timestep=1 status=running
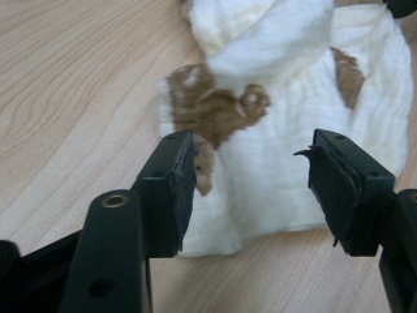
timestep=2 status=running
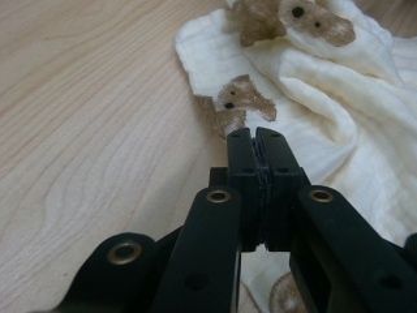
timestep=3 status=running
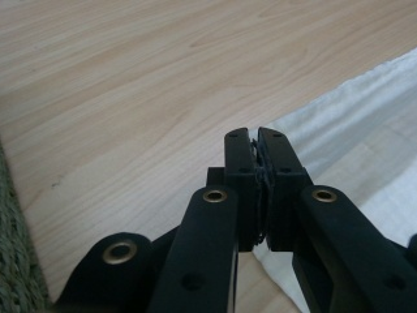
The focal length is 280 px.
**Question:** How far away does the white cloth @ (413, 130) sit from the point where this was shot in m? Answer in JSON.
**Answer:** {"answer_m": 0.194}

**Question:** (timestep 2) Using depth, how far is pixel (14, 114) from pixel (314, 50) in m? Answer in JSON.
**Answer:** {"answer_m": 0.148}

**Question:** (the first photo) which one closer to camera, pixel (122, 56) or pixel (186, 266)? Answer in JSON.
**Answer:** {"answer": "pixel (186, 266)"}

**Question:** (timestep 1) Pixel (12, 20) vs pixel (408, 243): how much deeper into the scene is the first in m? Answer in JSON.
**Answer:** {"answer_m": 0.133}

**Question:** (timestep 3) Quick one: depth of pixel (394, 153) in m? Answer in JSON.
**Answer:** {"answer_m": 0.186}

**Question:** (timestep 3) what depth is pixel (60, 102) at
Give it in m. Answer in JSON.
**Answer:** {"answer_m": 0.233}

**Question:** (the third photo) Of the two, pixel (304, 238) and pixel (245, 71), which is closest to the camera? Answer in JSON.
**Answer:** {"answer": "pixel (304, 238)"}

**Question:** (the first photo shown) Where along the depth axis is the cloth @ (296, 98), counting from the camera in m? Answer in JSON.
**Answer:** {"answer_m": 0.132}

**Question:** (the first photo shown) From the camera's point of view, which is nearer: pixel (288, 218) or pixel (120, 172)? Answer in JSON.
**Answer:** {"answer": "pixel (288, 218)"}

